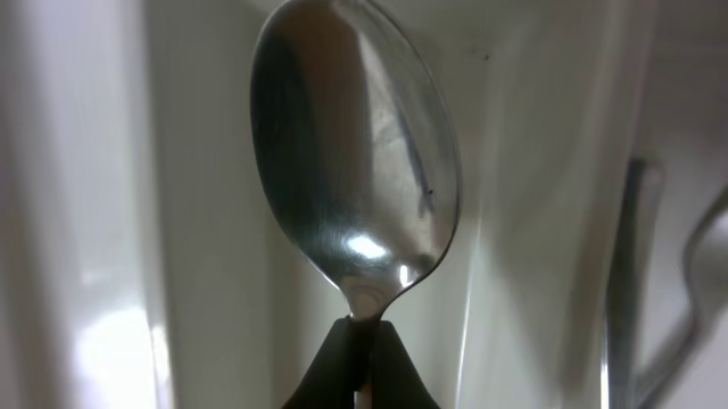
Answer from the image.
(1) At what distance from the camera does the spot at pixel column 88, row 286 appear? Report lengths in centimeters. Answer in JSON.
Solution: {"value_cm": 14.0}
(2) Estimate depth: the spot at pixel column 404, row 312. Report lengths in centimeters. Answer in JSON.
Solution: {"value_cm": 13.3}
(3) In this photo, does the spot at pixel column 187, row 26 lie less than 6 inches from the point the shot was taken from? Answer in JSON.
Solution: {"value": true}
